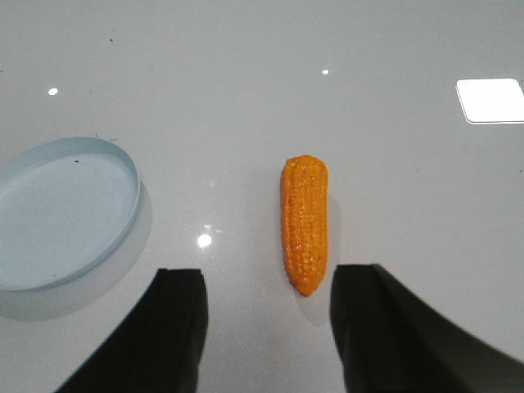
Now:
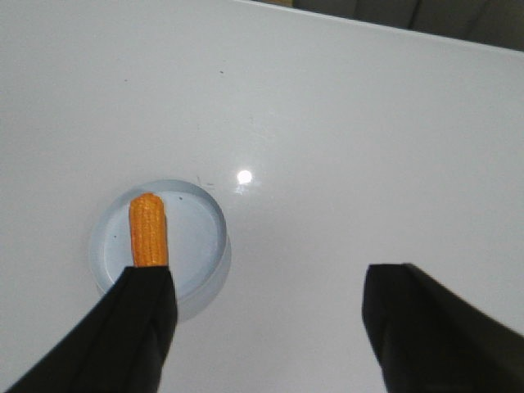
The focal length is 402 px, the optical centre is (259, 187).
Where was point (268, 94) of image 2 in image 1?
[167, 46]
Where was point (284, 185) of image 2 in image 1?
[202, 119]
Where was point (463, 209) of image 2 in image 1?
[406, 92]
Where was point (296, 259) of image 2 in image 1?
[232, 186]
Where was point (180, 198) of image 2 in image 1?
[76, 161]
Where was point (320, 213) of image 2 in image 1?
[250, 134]
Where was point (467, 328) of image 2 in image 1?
on the gripper
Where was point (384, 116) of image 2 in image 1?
[297, 37]
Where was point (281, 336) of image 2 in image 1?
[231, 271]
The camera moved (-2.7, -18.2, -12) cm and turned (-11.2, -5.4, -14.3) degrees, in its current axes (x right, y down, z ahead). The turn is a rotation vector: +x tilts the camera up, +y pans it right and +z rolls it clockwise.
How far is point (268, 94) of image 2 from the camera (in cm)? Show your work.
Same point in image 1: (167, 46)
Lens distortion: small
Without the rotation = (167, 46) rotated by (11.2, 5.4, 14.3) degrees = (250, -63)
Parallax in y = -63 − 94 = -157 px
Pixels from centre = -63 − 187 = -250 px
Depth = (focal length × move down − pixels from centre × move ahead) ÷ parallax = (402 × (-18.2) − (-250) × (-12)) ÷ (-157) = (-7316.4 − 3000) ÷ (-157) = -10316.4 ÷ (-157) = 65.7 cm
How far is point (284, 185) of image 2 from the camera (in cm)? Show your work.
Same point in image 1: (202, 119)
Lens distortion: small
Without the rotation = (202, 119) rotated by (11.2, 5.4, 14.3) degrees = (267, 28)
Parallax in y = 28 − 185 = -157 px
Pixels from centre = 28 − 187 = -159 px
Depth = (focal length × move down − pixels from centre × move ahead) ÷ parallax = (402 × (-18.2) − (-159) × (-12)) ÷ (-157) = (-7316.4 − 1908) ÷ (-157) = -9224.4 ÷ (-157) = 58.8 cm
